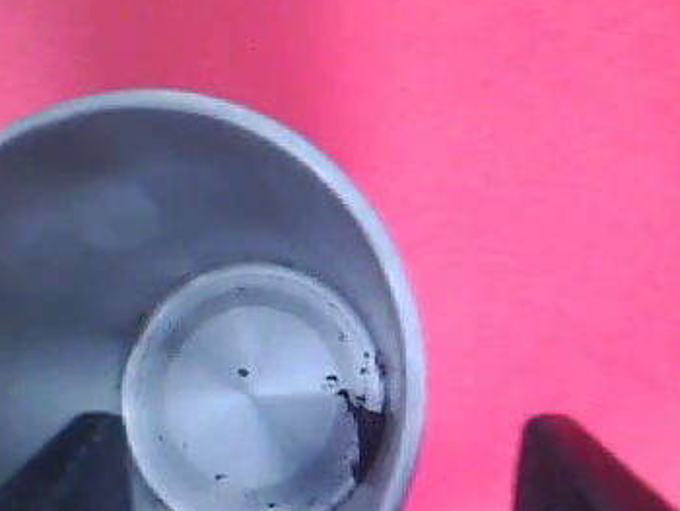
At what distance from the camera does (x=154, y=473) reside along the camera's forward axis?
200 millimetres

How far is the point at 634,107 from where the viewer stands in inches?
7.72

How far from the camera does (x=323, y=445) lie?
19.7cm

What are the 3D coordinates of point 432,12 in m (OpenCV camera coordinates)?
(0.020, -0.052, 0.205)

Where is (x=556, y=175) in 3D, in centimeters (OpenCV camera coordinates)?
(4.4, -1.6, 19.6)

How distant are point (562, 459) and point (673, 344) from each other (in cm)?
9.4

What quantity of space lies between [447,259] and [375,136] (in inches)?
1.20

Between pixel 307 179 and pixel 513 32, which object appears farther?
pixel 513 32

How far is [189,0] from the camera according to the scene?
0.213 metres

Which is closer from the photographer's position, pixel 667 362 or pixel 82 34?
pixel 667 362

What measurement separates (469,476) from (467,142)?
0.222ft

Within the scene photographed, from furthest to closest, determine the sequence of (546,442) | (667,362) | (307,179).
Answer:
(667,362), (307,179), (546,442)

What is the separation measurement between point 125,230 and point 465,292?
0.069 m

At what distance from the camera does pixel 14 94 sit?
0.705 ft

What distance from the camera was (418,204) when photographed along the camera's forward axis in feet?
0.654

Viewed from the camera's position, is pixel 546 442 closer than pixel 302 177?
Yes

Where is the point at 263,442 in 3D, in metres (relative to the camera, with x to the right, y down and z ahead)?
(-0.016, 0.038, 0.198)

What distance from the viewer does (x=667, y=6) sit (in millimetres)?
198

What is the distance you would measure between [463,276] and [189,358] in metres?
0.060

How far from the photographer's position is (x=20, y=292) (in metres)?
0.162

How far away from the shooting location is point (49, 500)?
0.093 meters

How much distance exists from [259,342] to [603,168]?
7.9 centimetres

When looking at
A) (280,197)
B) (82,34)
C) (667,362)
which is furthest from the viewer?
(82,34)
